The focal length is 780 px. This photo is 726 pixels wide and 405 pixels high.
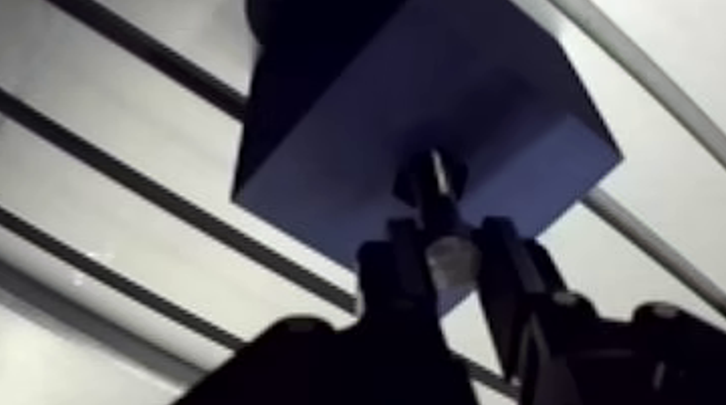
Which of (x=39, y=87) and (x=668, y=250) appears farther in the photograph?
(x=668, y=250)

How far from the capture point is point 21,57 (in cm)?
24.6

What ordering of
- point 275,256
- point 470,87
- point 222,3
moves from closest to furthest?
1. point 470,87
2. point 222,3
3. point 275,256

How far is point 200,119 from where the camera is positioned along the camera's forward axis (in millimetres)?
266

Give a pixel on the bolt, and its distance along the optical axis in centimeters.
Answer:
[426, 176], 19.1 centimeters

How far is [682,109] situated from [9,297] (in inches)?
11.16

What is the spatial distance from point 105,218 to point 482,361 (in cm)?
17.9

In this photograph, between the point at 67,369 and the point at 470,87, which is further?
the point at 67,369

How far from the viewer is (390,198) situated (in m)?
0.200

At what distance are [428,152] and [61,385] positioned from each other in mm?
231

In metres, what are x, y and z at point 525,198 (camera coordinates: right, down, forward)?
(0.043, -0.001, 0.202)

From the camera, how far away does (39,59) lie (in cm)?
24.7

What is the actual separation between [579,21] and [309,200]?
0.123 metres

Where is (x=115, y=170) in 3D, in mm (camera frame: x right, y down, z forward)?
(-93, -12, 281)

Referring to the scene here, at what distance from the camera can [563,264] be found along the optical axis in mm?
314

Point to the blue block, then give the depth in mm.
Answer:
(390,49), 176 mm

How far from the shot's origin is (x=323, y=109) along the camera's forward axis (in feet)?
0.605

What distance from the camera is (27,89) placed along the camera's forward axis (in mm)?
254

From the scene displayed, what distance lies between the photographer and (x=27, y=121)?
0.264m
